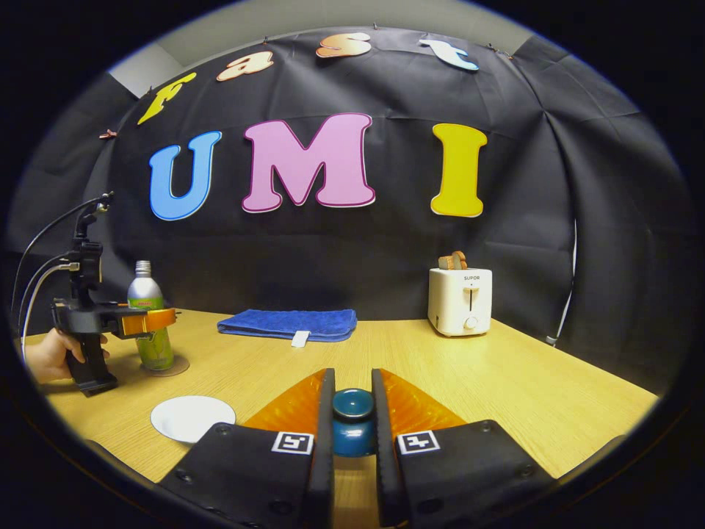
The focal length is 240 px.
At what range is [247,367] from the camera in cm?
35.6

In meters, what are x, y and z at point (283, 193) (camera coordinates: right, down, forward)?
(-0.200, -0.234, 0.636)

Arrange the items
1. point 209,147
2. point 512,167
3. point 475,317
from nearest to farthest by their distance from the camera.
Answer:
point 475,317, point 512,167, point 209,147

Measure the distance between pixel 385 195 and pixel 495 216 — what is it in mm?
336

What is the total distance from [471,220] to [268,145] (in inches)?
25.64

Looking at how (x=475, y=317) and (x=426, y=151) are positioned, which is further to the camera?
(x=426, y=151)

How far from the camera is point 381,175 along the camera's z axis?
610mm

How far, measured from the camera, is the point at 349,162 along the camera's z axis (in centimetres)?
60.3

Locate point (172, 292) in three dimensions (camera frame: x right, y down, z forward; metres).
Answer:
(-0.690, 0.113, 0.710)

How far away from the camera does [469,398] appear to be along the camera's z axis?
237 millimetres

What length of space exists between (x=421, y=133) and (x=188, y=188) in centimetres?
75.3

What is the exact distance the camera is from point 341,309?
0.727 metres

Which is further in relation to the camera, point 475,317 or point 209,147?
point 209,147

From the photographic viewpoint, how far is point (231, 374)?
1.053ft

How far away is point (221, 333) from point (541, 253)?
947 millimetres

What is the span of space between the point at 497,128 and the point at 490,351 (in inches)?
27.47

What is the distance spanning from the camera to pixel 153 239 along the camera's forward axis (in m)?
0.647

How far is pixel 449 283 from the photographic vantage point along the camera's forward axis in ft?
1.636

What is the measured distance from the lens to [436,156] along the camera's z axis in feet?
1.881

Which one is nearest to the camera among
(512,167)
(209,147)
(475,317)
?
(475,317)

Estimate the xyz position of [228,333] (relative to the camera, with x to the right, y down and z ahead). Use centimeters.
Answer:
(-33.5, 21.1, 55.1)

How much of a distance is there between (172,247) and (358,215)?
66.1 centimetres
